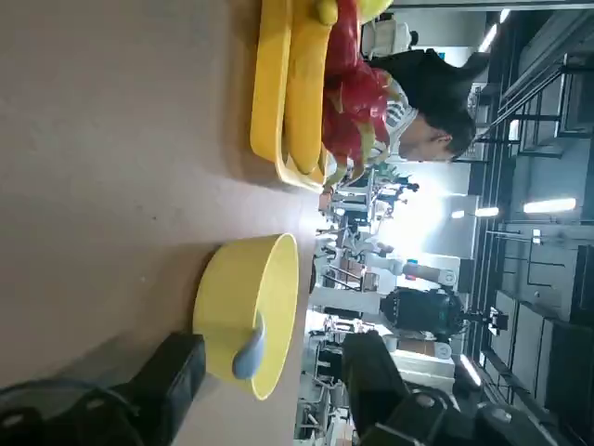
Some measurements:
Question: Estimate how far the yellow bowl @ (242,299) lies from the rectangular yellow fruit tray @ (264,85) in the physical scene. Roughly is fine. Answer in a sentence.
Answer: They're about 172 millimetres apart.

Question: Estimate how far the spot at pixel (323,379) lies from the spot at pixel (416,95) in the physical scene. Roughly is fine. Answer in a sentence.
Answer: They're about 5290 millimetres apart.

Question: Estimate how far the spot at pixel (528,402) lies from the spot at pixel (367,44) in the physical scene. Roughly is fine. Answer in a sentence.
Answer: They're about 5539 millimetres apart.

Question: Estimate how far the spot at pixel (52,33) lies from the spot at pixel (365,152) in the physical scene. Roughly is fine. Answer in a sentence.
Answer: They're about 318 millimetres apart.

